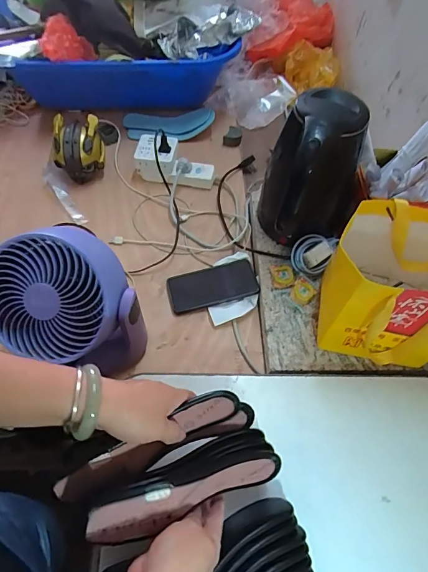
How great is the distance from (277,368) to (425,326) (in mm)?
222

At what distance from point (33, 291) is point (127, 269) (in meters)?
0.255

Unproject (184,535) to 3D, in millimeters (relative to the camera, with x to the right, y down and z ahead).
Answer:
(-28, 236, 360)

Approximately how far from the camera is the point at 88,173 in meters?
0.822

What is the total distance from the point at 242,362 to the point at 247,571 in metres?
0.295

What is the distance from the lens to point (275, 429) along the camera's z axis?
0.542 meters

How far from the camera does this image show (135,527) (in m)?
0.377

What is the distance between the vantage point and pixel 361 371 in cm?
61.5

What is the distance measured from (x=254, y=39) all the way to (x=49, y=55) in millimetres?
630

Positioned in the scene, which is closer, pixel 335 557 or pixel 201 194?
pixel 335 557

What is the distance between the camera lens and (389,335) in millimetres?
575

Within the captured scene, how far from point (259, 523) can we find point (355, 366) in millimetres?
289

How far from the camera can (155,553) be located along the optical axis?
33.9 cm

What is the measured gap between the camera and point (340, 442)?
0.533 metres

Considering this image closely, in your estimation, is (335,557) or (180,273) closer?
(335,557)

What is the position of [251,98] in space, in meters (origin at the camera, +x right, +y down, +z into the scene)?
(0.105, -0.522, 1.063)

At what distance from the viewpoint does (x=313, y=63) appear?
1093 millimetres

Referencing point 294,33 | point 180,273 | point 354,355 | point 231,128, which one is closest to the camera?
point 354,355

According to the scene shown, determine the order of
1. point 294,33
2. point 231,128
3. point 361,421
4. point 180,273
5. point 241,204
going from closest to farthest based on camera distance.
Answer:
point 361,421 < point 180,273 < point 241,204 < point 231,128 < point 294,33

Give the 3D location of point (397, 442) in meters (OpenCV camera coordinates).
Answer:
(0.256, 0.217, 0.531)

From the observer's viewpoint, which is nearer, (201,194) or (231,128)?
(201,194)

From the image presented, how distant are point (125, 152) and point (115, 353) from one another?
0.528m

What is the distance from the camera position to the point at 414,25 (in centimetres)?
76.6
